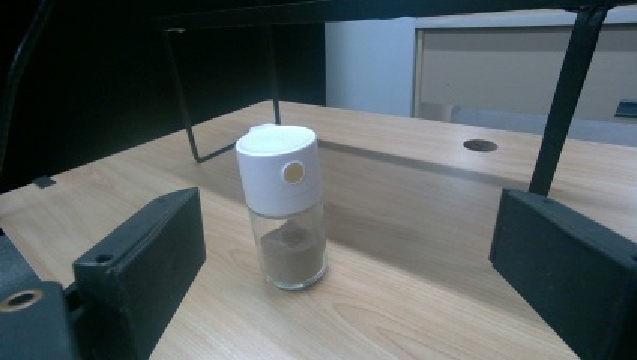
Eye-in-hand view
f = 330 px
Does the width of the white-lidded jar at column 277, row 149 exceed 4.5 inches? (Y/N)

N.

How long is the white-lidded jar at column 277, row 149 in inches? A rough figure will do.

7 inches.

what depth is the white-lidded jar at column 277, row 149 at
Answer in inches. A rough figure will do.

11 inches.

